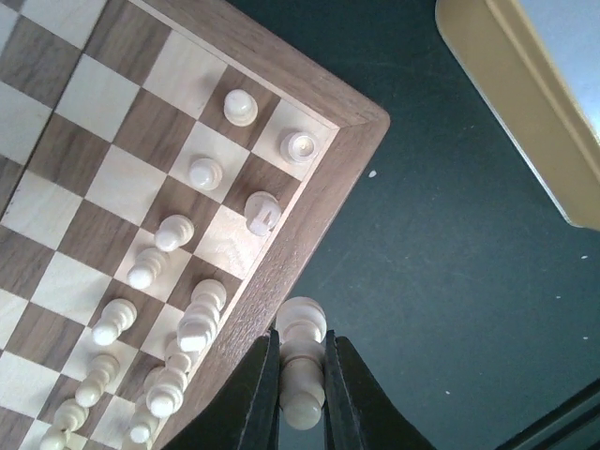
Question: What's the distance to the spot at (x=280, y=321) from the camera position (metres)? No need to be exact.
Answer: 0.11 m from the camera.

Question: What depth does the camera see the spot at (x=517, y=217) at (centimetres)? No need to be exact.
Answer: That's 24 cm.

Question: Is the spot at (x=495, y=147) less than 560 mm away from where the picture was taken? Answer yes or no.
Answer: Yes

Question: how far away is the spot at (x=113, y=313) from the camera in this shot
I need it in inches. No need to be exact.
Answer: Close to 7 in.

